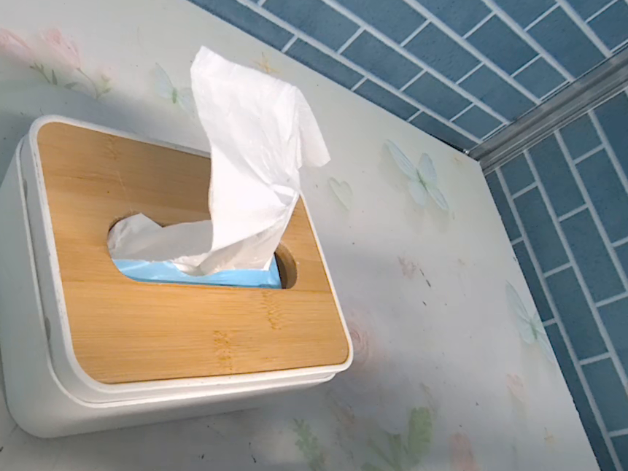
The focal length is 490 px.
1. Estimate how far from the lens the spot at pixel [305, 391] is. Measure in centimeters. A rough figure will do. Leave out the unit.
35
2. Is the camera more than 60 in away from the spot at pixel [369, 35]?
No.
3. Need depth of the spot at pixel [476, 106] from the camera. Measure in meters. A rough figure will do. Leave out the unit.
0.80
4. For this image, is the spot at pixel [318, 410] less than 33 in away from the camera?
Yes.
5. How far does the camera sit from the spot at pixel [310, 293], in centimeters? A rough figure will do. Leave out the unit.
28
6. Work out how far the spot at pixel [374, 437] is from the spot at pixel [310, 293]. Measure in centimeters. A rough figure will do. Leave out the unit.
16
